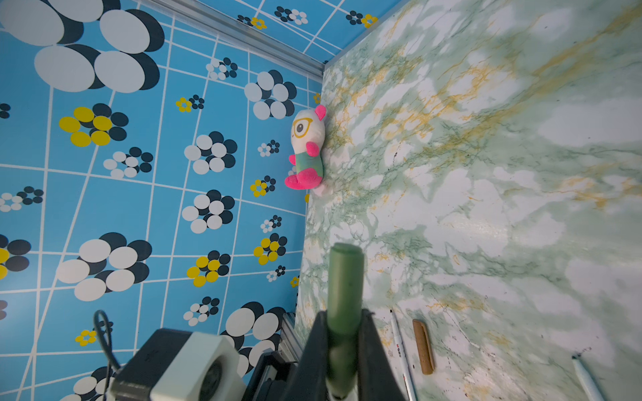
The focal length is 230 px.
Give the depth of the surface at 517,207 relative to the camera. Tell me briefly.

The depth is 227 mm.

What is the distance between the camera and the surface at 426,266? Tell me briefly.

Roughly 306 mm from the viewpoint.

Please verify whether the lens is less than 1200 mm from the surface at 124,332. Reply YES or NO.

YES

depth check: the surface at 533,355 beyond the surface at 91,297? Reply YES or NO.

NO

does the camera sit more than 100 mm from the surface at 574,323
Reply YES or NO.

YES

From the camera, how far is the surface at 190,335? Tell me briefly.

It's 126 mm away.

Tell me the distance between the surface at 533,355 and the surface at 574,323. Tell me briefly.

Somewhere around 46 mm.

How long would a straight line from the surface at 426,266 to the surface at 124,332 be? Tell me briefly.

That's roughly 676 mm.

